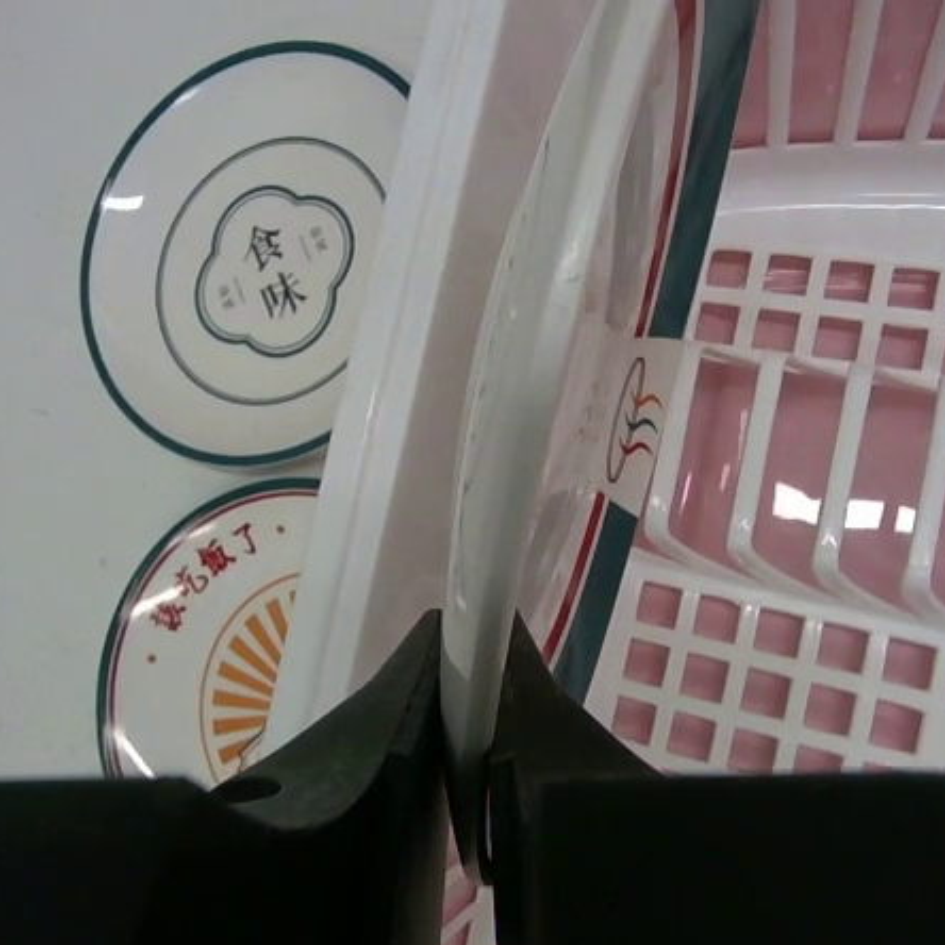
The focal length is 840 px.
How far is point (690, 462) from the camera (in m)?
0.278
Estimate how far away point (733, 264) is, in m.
0.286
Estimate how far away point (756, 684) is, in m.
0.271
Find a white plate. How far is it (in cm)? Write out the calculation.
Pixel: (237, 213)
Edge pixels: (181, 452), (276, 44)
Apparent size = √((276 - 181)² + (452 - 44)²) = 419 px
Actual size ≈ 17.7 cm
Depth = focal length × actual size / apparent size = 840 × 17.7 / 419 = 35.5 cm
